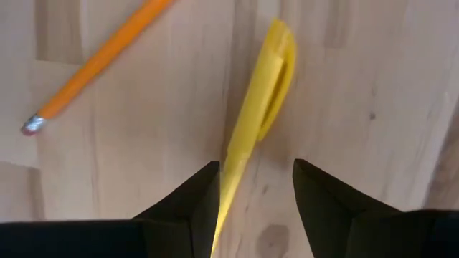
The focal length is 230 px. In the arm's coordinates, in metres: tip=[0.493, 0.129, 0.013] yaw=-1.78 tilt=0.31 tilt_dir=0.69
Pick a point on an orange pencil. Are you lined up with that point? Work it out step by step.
Orange pencil: pixel (94, 65)
Spot straight below the gripper: (258, 164)
Gap right in the picture ≈ -0.085 m
Gap up in the picture ≈ 0.049 m
Picture right, in the arm's axes = (cos(yaw), sin(yaw)) = (cos(-1.78), sin(-1.78)) = (-0.208, -0.978)
Picture up, in the arm's axes = (-sin(yaw), cos(yaw)) = (0.978, -0.208)
Move = gap right × picture right + gap up × picture up = -0.085 × (-0.208, -0.978) + 0.049 × (0.978, -0.208) = (0.066, 0.073) m
Goal = tip + move = (0.493, 0.129) + (0.066, 0.073) = (0.559, 0.202) m
Distance to move = √(0.066² + 0.073²) = 0.098 m
Lined up (within 0.02 m)? 0.098 ≥ 0.02, so no
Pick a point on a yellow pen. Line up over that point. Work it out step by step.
Yellow pen: pixel (258, 107)
Spot straight below the gripper: (258, 164)
Gap right in the picture ≈ 0.000 m
Gap up in the picture ≈ 0.029 m
Picture right, in the arm's axes = (cos(yaw), sin(yaw)) = (cos(-1.78), sin(-1.78)) = (-0.208, -0.978)
Picture up, in the arm's axes = (-sin(yaw), cos(yaw)) = (0.978, -0.208)
Move = gap right × picture right + gap up × picture up = 0.000 × (-0.208, -0.978) + 0.029 × (0.978, -0.208) = (0.028, -0.006) m
Goal = tip + move = (0.493, 0.129) + (0.028, -0.006) = (0.521, 0.123) m
Distance to move = √(0.028² + (-0.006)²) = 0.029 m
Lined up before the move (within 0.02 m)? 0.029 ≥ 0.02, so no
